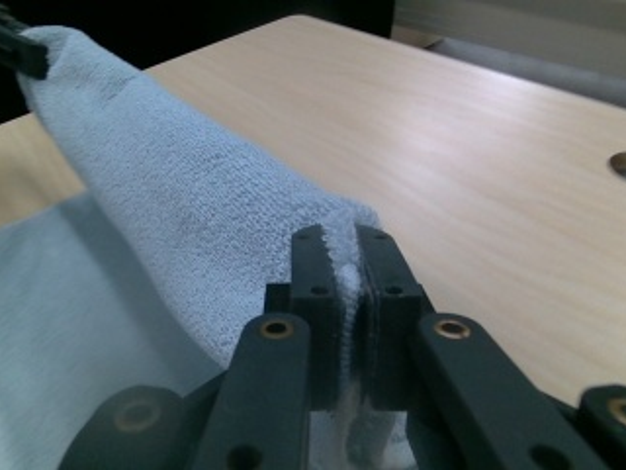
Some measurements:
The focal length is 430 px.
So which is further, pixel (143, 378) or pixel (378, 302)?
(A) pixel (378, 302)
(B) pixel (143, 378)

B

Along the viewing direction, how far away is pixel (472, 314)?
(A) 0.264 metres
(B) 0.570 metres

A

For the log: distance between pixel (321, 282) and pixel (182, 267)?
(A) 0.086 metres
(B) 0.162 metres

A

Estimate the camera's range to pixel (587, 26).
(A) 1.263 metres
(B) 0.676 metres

A

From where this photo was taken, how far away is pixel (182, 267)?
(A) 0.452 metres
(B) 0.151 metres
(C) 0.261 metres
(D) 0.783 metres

B

